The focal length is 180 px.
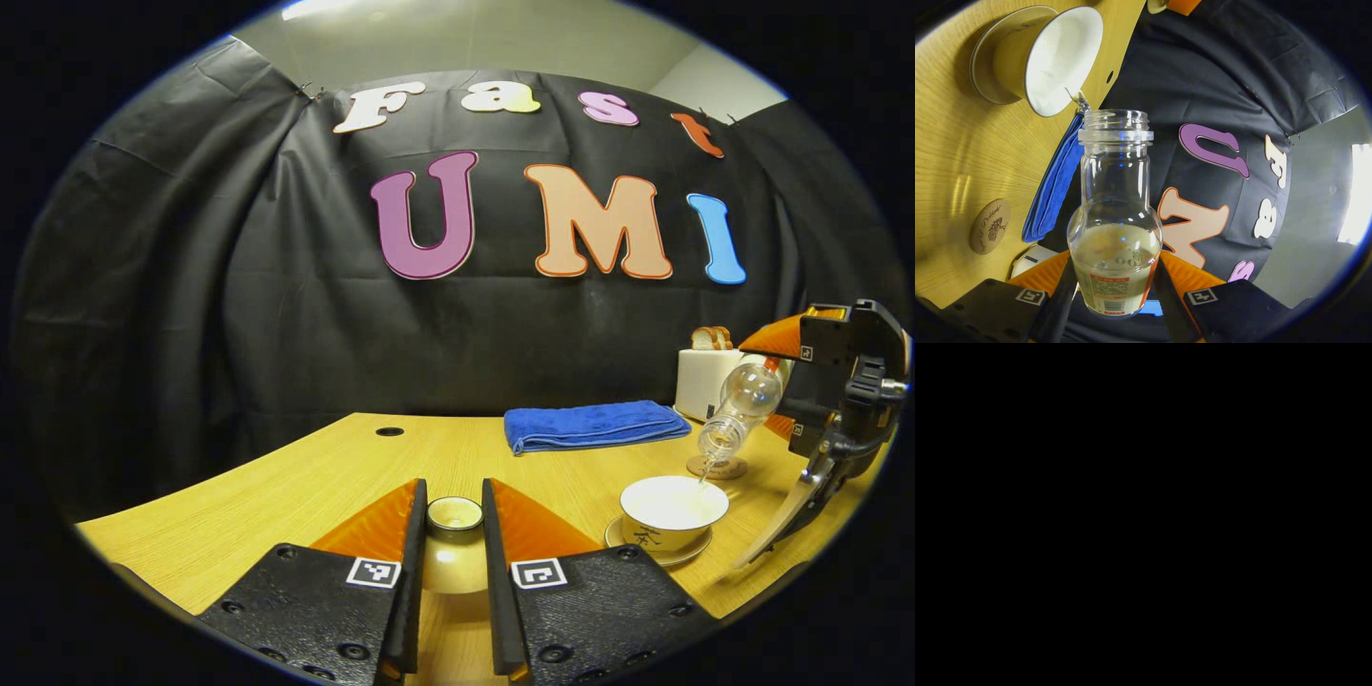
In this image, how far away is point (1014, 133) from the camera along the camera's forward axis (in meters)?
0.144

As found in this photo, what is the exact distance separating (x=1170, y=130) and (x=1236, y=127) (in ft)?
1.393

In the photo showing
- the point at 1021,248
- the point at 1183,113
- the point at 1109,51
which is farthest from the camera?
the point at 1183,113

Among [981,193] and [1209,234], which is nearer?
[981,193]

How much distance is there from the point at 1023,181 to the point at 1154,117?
1.910 ft

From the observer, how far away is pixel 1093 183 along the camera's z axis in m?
0.084

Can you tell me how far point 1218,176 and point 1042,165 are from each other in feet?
2.140

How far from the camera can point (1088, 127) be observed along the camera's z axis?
8.1cm

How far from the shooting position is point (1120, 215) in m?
0.083

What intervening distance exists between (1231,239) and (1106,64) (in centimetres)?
91.3

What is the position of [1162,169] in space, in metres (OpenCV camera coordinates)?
(0.072, -0.008, 0.620)

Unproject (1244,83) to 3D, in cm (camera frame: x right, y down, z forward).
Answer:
(61.2, -57.2, 74.6)

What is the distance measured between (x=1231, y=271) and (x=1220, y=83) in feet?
3.570

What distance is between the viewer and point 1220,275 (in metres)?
0.607

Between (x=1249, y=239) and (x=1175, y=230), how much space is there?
0.489 meters

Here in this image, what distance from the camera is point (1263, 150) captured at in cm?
86.2

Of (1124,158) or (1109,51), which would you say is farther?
(1109,51)

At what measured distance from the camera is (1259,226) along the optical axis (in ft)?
2.446

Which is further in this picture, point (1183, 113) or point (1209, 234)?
point (1183, 113)

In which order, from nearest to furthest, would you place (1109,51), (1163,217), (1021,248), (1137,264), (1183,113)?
(1137,264) < (1021,248) < (1109,51) < (1163,217) < (1183,113)

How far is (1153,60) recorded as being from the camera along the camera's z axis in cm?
70.0

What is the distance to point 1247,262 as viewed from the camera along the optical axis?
2.241 ft

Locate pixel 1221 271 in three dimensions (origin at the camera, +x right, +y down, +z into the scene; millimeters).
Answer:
(386, 514, 610)
